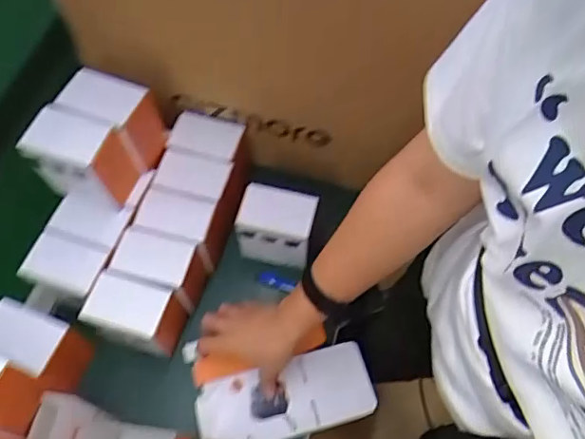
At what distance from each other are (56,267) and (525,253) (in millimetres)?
554

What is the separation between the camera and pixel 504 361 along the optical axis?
16.73 inches

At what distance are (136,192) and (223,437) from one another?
337 mm

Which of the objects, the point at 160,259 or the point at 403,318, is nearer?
the point at 160,259

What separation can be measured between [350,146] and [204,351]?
0.342 m

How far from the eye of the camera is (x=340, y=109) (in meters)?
0.674

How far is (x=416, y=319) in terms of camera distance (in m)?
0.929

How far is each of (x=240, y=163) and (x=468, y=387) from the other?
0.404 metres

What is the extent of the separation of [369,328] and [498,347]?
0.508 m

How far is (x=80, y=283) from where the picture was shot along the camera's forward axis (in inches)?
27.39

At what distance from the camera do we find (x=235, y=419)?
70.3 cm

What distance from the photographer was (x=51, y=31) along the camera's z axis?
0.811m

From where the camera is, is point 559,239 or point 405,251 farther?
point 405,251

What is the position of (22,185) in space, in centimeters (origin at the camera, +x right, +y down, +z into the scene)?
(-34.0, -4.2, 68.7)

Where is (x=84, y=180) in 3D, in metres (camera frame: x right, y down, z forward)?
(-0.251, -0.048, 0.660)

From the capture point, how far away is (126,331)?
0.688m

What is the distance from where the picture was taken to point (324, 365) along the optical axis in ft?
2.415

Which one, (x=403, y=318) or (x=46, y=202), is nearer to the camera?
(x=46, y=202)

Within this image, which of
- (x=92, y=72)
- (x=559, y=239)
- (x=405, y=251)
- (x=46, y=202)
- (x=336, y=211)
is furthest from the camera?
(x=336, y=211)

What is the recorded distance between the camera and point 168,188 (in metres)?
0.735

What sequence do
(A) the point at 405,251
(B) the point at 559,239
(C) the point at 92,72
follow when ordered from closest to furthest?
(B) the point at 559,239 → (A) the point at 405,251 → (C) the point at 92,72

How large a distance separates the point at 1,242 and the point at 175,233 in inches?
10.07

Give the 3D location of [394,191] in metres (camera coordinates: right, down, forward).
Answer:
(0.101, -0.028, 0.540)
